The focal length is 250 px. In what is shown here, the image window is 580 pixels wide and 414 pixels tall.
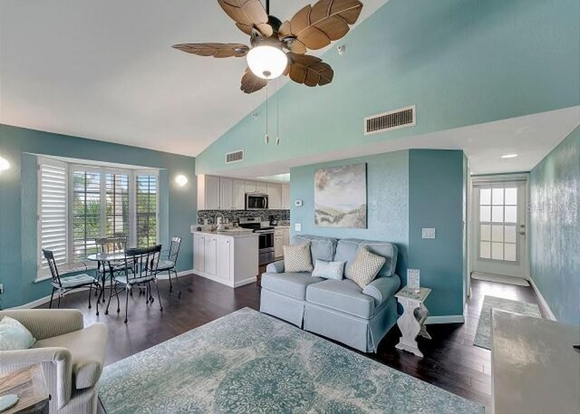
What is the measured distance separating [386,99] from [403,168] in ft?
2.89

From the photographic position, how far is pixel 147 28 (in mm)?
2293

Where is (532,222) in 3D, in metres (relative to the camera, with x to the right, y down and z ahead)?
(4.16, 0.26, 4.34)

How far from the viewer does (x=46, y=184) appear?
3.79 m

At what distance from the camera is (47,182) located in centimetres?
381

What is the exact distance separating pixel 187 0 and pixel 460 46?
94.9 inches

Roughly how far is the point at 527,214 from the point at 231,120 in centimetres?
562

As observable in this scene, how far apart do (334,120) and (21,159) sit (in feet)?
13.9

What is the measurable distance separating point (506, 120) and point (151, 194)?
5419 millimetres

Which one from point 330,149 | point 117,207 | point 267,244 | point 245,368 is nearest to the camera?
point 245,368

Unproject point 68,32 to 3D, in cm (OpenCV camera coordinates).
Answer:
(-191, -151, 218)

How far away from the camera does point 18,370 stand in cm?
144

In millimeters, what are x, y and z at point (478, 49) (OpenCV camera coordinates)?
(1615, -1355, 2172)

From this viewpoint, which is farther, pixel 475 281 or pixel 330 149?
pixel 475 281

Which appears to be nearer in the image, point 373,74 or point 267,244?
point 373,74

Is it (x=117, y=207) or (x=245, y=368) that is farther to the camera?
(x=117, y=207)

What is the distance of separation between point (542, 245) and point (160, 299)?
561 cm

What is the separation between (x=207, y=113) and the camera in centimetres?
397

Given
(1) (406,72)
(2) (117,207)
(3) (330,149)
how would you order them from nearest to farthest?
(1) (406,72) → (3) (330,149) → (2) (117,207)

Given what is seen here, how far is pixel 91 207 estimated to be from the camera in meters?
4.37

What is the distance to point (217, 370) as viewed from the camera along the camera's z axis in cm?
216

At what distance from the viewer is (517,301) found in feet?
12.3

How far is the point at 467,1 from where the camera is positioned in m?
2.21
